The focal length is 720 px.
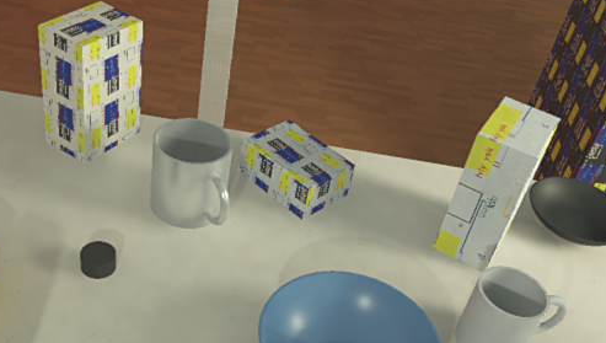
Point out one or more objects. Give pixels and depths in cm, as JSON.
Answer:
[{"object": "bowl", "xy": [579, 212], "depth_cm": 95.4}, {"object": "box", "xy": [295, 169], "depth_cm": 84.6}, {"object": "cap", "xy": [97, 260], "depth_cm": 71.8}]

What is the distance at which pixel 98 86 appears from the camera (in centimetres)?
82.3

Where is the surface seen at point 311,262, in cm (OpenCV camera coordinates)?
(1.0, 10.1, 79.7)

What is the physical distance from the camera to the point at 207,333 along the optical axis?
2.270ft

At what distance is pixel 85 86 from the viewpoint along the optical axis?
2.633 feet

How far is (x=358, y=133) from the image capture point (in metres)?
2.75

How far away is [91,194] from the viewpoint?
2.700 feet

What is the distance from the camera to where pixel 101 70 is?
0.81m

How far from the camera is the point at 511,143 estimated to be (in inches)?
29.52

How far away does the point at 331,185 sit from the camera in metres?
0.86

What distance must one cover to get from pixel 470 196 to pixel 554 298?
142 millimetres

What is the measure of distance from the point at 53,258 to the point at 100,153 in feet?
0.60

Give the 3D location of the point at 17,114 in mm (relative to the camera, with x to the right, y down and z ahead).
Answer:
(-365, -72, 920)
